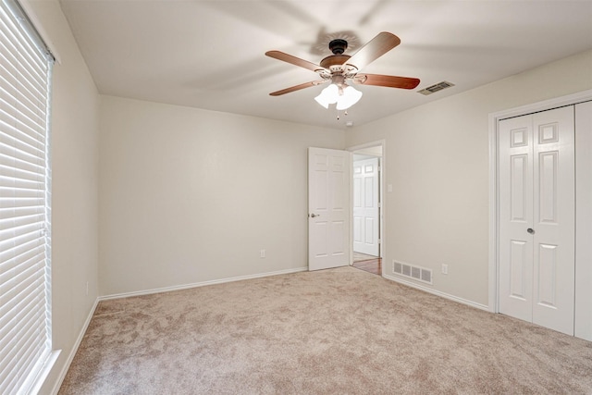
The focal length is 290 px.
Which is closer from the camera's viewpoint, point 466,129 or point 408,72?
point 408,72

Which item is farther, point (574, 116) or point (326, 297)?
point (326, 297)

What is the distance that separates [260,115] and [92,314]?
3.22 meters

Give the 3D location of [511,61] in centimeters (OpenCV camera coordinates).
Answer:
(199, -125, 263)

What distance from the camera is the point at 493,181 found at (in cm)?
311

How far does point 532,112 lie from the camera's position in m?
2.83

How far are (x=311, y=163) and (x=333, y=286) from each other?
201 centimetres

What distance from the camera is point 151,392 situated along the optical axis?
5.90 feet

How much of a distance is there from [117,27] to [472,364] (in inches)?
142

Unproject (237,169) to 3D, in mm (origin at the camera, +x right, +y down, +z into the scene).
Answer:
(-879, -415, 4273)

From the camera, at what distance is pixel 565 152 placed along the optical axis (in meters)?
2.61

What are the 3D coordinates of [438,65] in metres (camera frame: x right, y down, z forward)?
(1.35, -1.25, 2.70)

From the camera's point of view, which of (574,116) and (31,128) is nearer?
(31,128)

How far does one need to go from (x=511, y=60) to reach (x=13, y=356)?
159 inches

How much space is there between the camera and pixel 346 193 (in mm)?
5109

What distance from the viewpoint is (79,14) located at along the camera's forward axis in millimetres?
1972

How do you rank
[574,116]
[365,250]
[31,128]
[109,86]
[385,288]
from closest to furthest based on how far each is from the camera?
[31,128] → [574,116] → [109,86] → [385,288] → [365,250]

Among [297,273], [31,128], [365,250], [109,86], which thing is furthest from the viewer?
[365,250]

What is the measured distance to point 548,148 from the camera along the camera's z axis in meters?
2.71

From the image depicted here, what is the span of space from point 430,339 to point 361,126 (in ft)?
11.3

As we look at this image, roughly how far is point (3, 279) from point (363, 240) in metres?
5.93

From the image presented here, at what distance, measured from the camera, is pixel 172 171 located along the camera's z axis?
12.6 ft

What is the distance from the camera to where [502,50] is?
2434 millimetres
